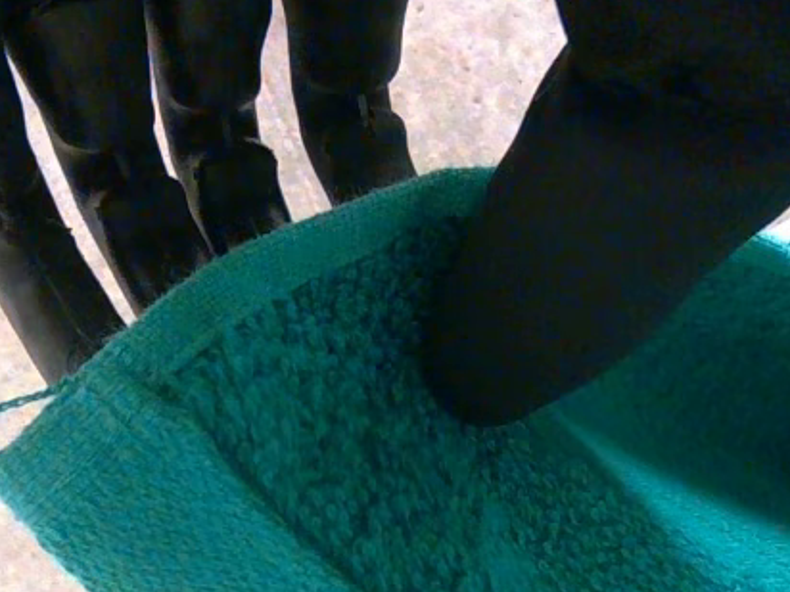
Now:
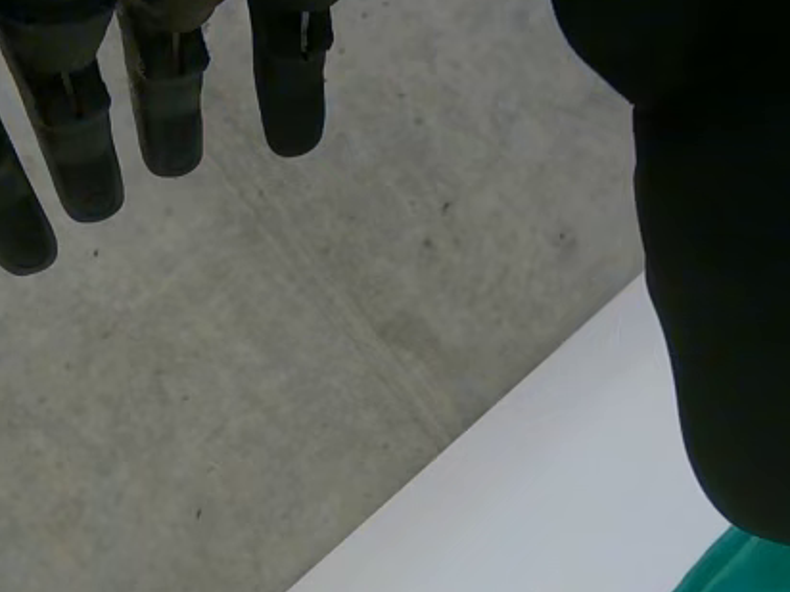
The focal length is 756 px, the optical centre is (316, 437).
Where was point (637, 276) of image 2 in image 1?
hidden
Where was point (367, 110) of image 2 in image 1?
[430, 75]
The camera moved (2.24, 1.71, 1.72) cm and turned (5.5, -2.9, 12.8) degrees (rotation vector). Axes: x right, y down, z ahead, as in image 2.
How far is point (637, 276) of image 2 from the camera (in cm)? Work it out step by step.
Match in image 1: hidden, so can't triangulate
Depth by eye ≈ 71.8 cm
